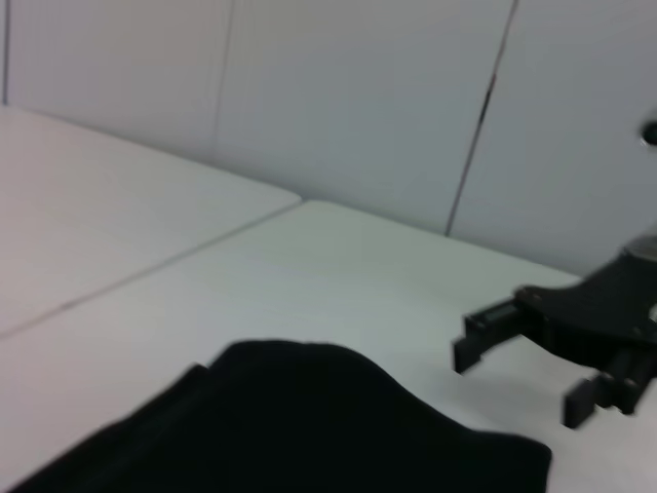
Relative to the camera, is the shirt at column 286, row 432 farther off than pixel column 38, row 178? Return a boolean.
False
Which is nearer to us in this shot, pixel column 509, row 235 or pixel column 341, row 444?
Pixel column 341, row 444.
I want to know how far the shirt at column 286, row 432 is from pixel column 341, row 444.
0.033 m.
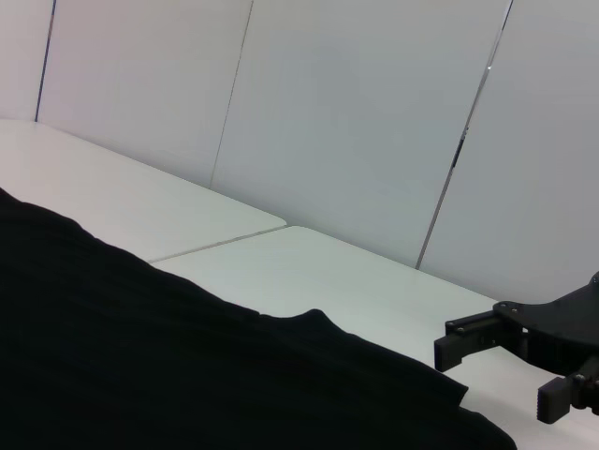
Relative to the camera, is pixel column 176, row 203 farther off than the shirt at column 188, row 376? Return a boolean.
True
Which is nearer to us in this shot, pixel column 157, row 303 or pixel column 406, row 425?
Pixel column 406, row 425.
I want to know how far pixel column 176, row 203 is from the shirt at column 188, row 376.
0.448 m.
